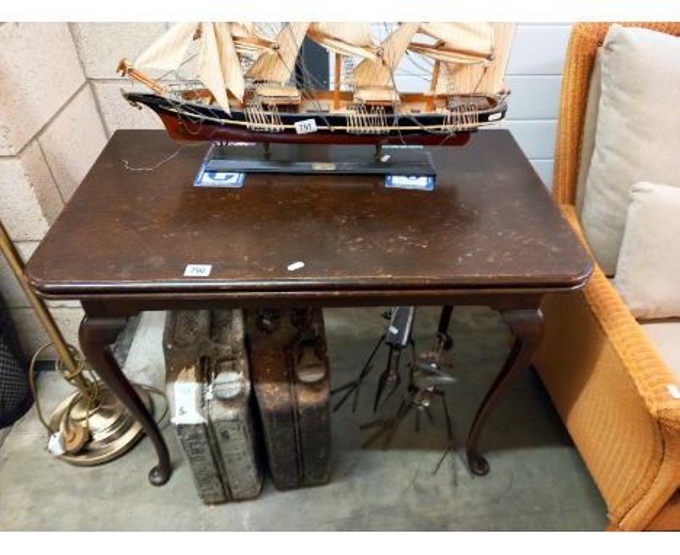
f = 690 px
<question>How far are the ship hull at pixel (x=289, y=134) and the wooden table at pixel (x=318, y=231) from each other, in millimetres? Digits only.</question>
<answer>179</answer>
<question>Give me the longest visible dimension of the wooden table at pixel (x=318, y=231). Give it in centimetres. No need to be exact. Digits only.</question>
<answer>83</answer>
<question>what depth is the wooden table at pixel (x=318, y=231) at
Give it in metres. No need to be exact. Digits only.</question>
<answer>1.06</answer>
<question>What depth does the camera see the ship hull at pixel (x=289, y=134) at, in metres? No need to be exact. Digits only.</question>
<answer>1.12</answer>
